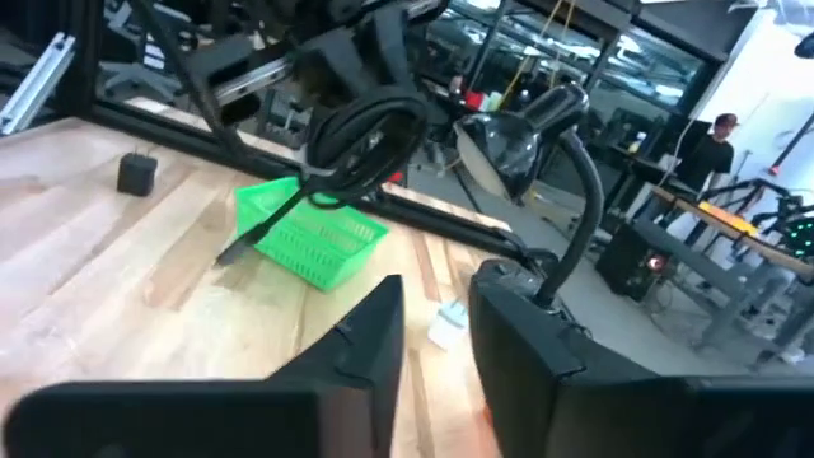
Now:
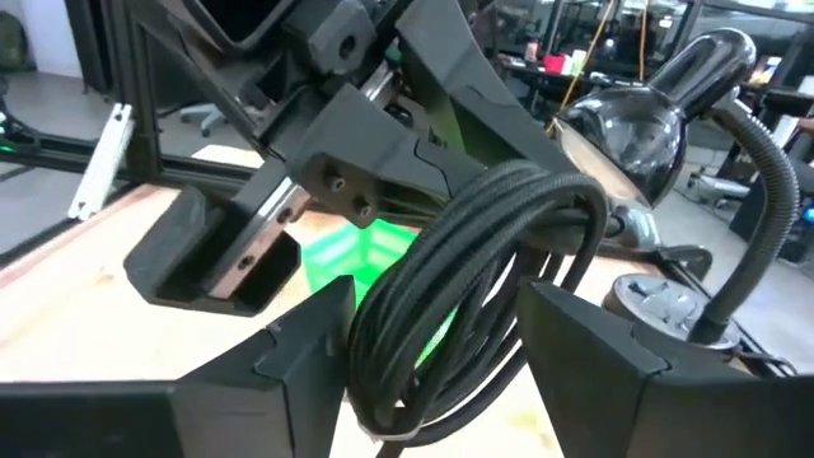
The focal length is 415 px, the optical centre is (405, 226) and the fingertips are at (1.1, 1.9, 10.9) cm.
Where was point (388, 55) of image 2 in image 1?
[358, 24]
